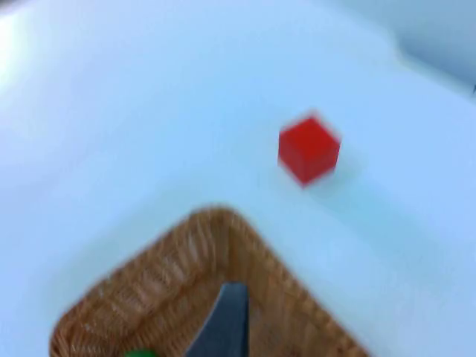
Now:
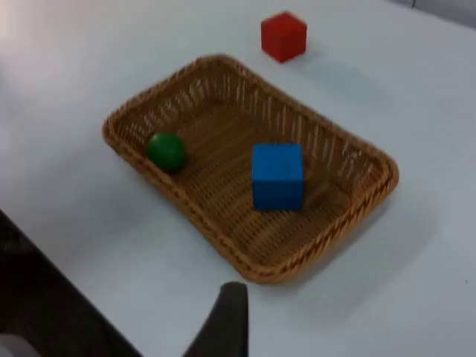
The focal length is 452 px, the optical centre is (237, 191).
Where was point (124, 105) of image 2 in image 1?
[84, 300]
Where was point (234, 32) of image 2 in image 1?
[242, 131]
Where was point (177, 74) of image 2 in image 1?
[162, 244]
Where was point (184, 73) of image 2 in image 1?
[172, 239]
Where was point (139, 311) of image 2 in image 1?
out of view
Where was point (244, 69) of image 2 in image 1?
[254, 240]
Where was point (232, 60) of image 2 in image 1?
[239, 221]
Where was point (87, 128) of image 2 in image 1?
[39, 293]
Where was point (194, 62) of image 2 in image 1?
[187, 220]
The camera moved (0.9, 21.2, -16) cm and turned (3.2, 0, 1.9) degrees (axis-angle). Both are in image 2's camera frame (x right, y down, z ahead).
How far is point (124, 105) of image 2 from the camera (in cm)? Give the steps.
In image 1: (84, 300)
Lens distortion: small
With the camera's turn undone = (84, 300) rotated by (-3.2, 0, -1.9) degrees = (86, 332)
Shift in y = 332 - 105 = 227 px
Pixels from centre = 332 - 191 = 141 px
Depth = (focal length × move down - pixels from centre × move ahead) / shift = (452 × 21.2 - 141 × (-16)) / 227 = (9582.4 - (-2256)) / 227 = 11838.4 / 227 = 52.2 cm
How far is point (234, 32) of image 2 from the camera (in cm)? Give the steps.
In image 1: (242, 131)
Lens distortion: small
With the camera's turn undone = (242, 131) rotated by (-3.2, 0, -1.9) degrees = (240, 156)
Shift in y = 156 - 32 = 124 px
Pixels from centre = 156 - 191 = -35 px
Depth = (focal length × move down - pixels from centre × move ahead) / shift = (452 × 21.2 - (-35) × (-16)) / 124 = (9582.4 - 560) / 124 = 9022.4 / 124 = 72.8 cm
